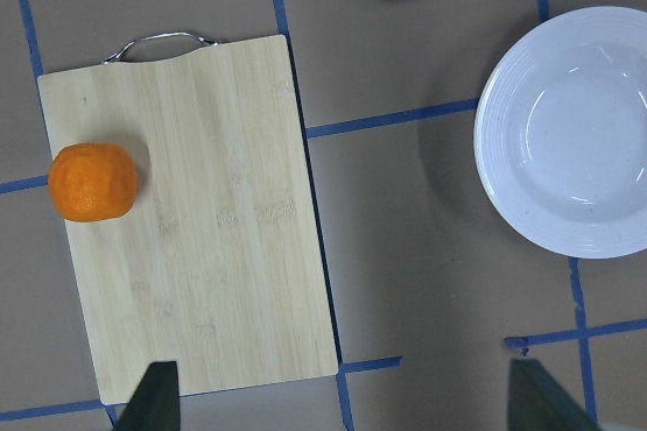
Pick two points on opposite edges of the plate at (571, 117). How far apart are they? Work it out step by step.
Physical size ≈ 21.6 cm
Edges: (570, 12), (570, 255)
Apparent size = 255 - 12 = 243 px
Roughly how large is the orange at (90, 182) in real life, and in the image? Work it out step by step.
Physical size ≈ 7.2 cm
Edges: (48, 182), (136, 182)
Apparent size = 136 - 48 = 88 px
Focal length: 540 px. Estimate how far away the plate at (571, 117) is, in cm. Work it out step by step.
Distance from the camera = focal length × physical size / apparent size = 540 × 21.6 / 243 = 48.0 cm
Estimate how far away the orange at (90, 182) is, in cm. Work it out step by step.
Distance from the camera = focal length × physical size / apparent size = 540 × 7.2 / 88 = 44.2 cm
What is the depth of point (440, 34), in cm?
50.6
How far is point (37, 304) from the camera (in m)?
0.55
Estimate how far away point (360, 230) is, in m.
0.53
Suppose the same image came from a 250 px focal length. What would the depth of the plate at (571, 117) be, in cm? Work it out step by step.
Distance from the camera = focal length × physical size / apparent size = 250 × 21.6 / 243 = 22.2 cm
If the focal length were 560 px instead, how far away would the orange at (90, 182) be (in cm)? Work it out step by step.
Distance from the camera = focal length × physical size / apparent size = 560 × 7.2 / 88 = 45.8 cm
